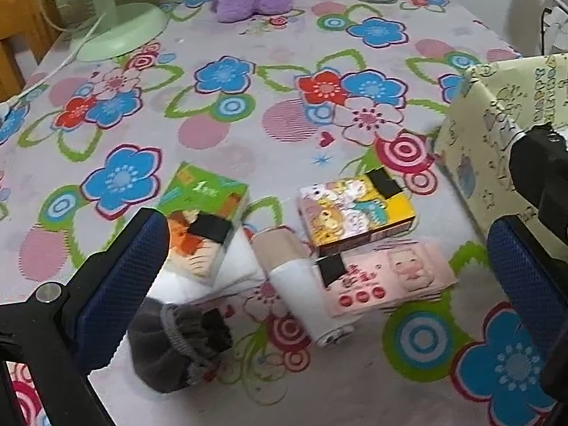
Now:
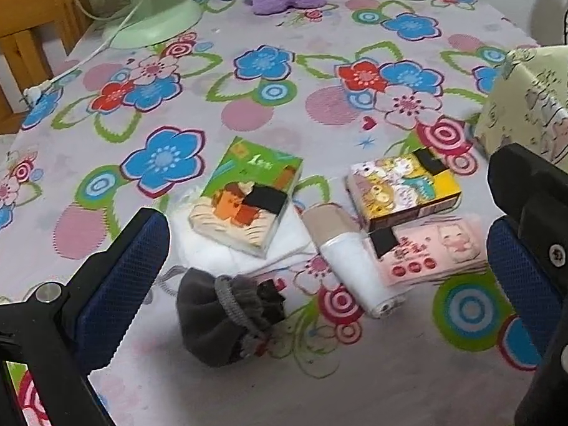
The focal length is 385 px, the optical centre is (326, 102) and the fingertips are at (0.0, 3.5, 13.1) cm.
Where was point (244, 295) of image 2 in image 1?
[188, 325]
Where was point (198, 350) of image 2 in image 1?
[147, 377]
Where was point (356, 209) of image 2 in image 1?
[307, 234]
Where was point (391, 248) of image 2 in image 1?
[338, 276]
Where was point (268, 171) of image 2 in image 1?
[212, 199]
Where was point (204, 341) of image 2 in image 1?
[153, 368]
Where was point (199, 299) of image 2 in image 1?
[146, 327]
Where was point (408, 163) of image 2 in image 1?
[360, 185]
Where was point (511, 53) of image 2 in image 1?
[468, 69]
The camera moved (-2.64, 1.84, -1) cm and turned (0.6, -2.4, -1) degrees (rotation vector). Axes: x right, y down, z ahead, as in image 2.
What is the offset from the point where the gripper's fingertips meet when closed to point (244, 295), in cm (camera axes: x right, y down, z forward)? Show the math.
Same point in image 1: (188, 325)
Lens distortion: too large to triangulate
Depth by eye: about 19.0 cm
Right of the camera: about -4.5 cm
Down from the camera: about 10.6 cm
From the fingertips = (right, down, depth) - fingertips = (-4.5, 10.6, 19.0) - (0.0, 3.5, 13.1) = (-4.5, 7.1, 5.9) cm
Would the fingertips close on that exact spot? no
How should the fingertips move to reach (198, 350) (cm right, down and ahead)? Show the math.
Same point in image 1: (147, 377)
Lens distortion: too large to triangulate
Depth by eye: about 16.9 cm
Right of the camera: about -6.9 cm
Down from the camera: about 13.5 cm
From the fingertips = (right, down, depth) - fingertips = (-6.9, 13.5, 16.9) - (0.0, 3.5, 13.1) = (-6.9, 10.0, 3.8) cm
Would the fingertips close on that exact spot? no
